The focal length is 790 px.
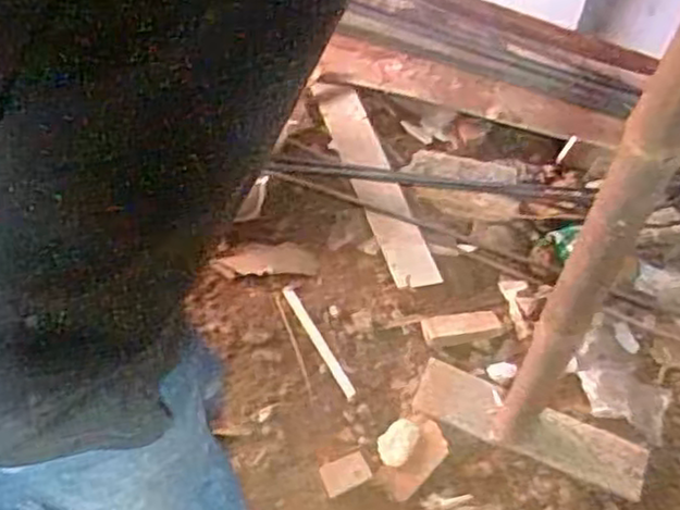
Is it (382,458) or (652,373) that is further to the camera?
(652,373)

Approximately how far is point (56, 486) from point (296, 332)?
0.831 m

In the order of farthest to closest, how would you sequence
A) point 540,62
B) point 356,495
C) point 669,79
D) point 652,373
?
point 540,62, point 652,373, point 356,495, point 669,79

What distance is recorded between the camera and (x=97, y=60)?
26.9 centimetres

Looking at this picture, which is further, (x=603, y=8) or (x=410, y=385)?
(x=603, y=8)

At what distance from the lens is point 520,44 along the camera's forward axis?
1.659 m

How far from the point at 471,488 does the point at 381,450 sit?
155mm

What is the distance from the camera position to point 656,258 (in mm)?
1586

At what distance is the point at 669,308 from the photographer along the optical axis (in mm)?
1628

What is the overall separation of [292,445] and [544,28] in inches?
39.23

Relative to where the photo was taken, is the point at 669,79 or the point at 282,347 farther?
the point at 282,347

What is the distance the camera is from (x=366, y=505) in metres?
1.245

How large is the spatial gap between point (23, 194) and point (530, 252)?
4.508 feet

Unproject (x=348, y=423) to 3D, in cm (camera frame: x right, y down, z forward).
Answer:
(1.4, 28.1, 131.9)

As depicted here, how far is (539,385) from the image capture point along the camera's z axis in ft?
4.294

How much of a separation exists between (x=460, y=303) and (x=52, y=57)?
124.6cm

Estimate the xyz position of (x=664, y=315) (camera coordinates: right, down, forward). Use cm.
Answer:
(65.3, 12.3, 159.8)

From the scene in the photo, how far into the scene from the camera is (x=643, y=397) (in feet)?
4.490

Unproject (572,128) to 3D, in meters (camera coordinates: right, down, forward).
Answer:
(0.458, -0.248, 1.557)

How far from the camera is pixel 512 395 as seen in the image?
1.335 m

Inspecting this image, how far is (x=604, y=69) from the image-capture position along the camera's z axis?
154.0cm

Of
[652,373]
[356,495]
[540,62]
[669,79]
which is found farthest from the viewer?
[540,62]

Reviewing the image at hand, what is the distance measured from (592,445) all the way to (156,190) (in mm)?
1198
